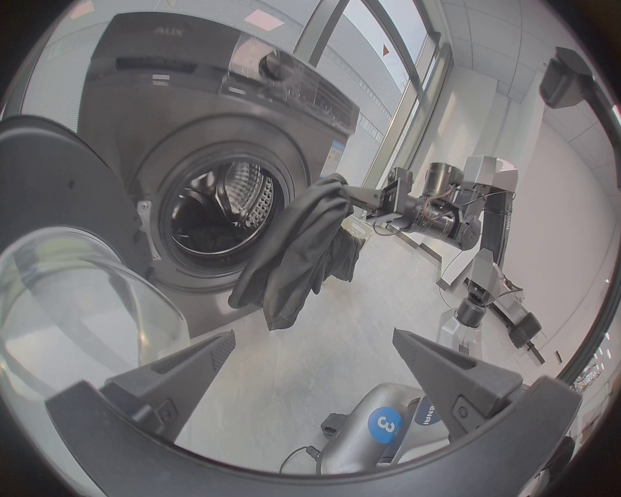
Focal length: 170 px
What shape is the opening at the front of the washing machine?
Round, like a circle
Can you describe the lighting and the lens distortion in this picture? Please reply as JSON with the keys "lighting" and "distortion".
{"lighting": "bright indoor light, with windows in view", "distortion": "strong fisheye curve with dark corners"}
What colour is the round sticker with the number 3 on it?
The sticker is blue.
Of the two, the surface at <304, 335> and the surface at <401, 248>, which is closest to the camera? Tell me briefly.
The surface at <304, 335>.
Estimate the camera's range to the garment at <297, 253>. I need it in cm. Round it. Tell me briefly.
23 cm.
Compute the depth of the surface at <219, 134> in camera coordinates. I need it in cm. Round it. Answer in a sentence.
It's about 23 cm away.
What's the distance from my viewpoint to the surface at <263, 356>? I need it in cm. Round it. Tell me briefly.
Depth: 56 cm.
